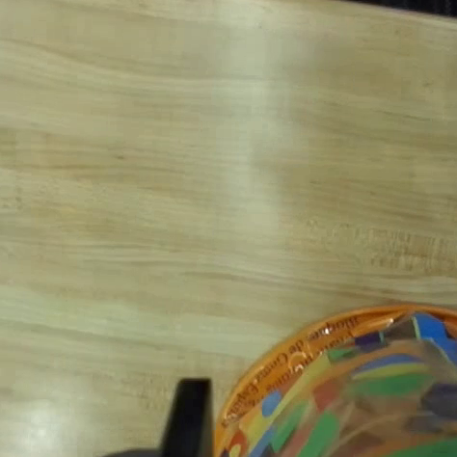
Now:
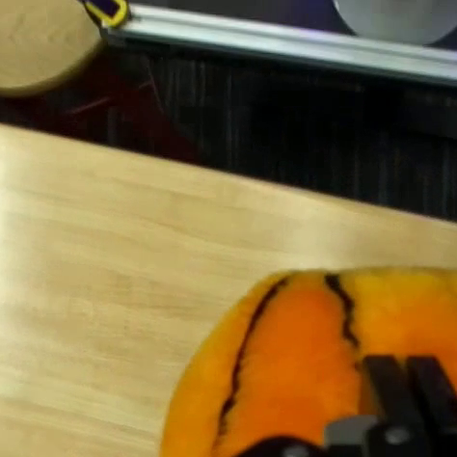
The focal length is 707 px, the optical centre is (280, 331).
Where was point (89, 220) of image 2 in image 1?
out of view
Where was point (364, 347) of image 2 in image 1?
moved
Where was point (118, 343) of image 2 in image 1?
[11, 220]
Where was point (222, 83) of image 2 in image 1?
out of view
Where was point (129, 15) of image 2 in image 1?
out of view
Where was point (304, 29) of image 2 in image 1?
out of view
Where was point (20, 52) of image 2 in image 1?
out of view
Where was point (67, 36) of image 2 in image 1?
out of view
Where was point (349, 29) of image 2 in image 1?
out of view
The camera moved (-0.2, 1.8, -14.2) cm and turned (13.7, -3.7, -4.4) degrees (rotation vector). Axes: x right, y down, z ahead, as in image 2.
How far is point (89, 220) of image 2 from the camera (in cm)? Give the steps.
In image 1: out of view, so can't triangulate
Estimated depth ≈ 61.7 cm
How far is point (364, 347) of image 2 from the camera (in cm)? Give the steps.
In image 1: it moved, so can't triangulate
Estimated depth ≈ 17.4 cm
